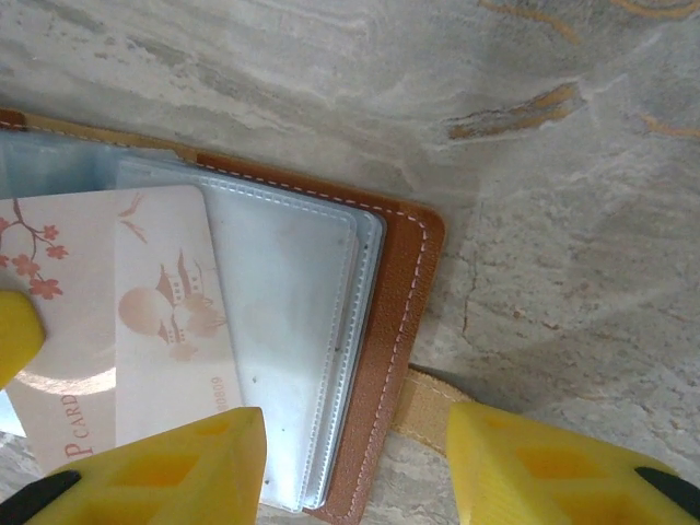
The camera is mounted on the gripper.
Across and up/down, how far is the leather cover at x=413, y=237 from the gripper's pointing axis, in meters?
right 0.012 m, up 0.037 m
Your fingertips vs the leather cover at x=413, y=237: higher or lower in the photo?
lower
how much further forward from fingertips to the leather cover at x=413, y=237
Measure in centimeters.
around 1.6 cm
